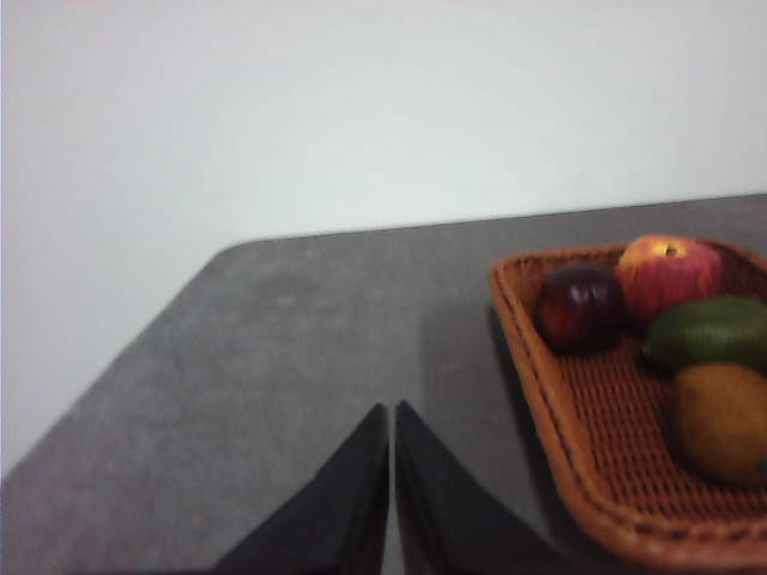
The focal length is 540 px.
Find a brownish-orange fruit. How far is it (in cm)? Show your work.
Position in the image: (719, 422)
Edges: (717, 363), (717, 478)
Span in the image = 478 - 363 = 115 px
Actual span ≈ 6.1 cm
Distance from the camera = focal length × actual span / span in the image = 540 × 6.1 / 115 = 28.6 cm
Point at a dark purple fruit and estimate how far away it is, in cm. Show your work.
Position in the image: (578, 307)
Edges: (571, 265), (586, 349)
Span in the image = √((586 - 571)² + (349 - 265)²) = 85 px
Actual span ≈ 6.1 cm
Distance from the camera = focal length × actual span / span in the image = 540 × 6.1 / 85 = 38.8 cm
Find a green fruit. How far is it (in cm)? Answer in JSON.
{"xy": [708, 332], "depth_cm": 32.9}
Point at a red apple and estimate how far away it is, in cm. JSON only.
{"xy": [665, 273], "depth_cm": 37.2}
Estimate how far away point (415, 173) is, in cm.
71.8
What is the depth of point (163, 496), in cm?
32.6
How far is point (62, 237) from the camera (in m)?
0.749
